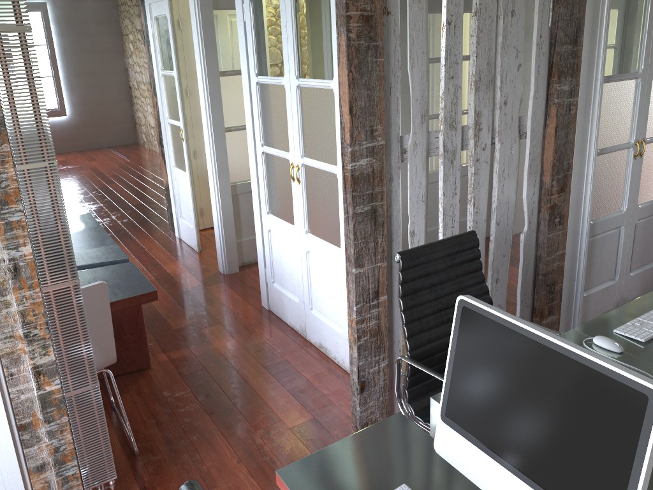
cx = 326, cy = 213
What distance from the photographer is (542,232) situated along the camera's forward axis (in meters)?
3.10

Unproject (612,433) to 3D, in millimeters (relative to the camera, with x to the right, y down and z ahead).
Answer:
(522, 402, 1031)

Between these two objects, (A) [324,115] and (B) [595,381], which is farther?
(A) [324,115]

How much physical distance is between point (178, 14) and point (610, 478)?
16.8 feet

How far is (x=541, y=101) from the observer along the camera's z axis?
287 cm

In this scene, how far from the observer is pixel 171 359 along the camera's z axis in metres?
3.43

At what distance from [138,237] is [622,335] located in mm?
4686

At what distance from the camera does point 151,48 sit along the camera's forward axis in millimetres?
5118

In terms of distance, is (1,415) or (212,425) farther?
(212,425)

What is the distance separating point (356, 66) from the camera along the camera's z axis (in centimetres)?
218

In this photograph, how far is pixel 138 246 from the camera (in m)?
5.41

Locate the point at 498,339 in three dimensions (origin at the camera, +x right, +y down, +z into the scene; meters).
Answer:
(0.38, 0.28, 1.24)

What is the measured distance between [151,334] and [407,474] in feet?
8.76

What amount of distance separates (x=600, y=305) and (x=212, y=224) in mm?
3709

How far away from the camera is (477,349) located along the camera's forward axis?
130 cm

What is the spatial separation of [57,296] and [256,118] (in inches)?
77.7

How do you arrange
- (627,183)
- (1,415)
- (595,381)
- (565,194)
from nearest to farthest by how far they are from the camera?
(595,381)
(1,415)
(565,194)
(627,183)

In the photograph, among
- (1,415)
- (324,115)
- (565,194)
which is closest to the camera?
(1,415)

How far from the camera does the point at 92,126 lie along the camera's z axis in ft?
35.6

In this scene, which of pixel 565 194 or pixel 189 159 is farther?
pixel 189 159

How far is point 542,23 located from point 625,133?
1069 millimetres

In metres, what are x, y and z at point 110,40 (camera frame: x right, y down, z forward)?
(-4.10, -3.27, 10.68)

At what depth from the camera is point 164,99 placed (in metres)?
5.13
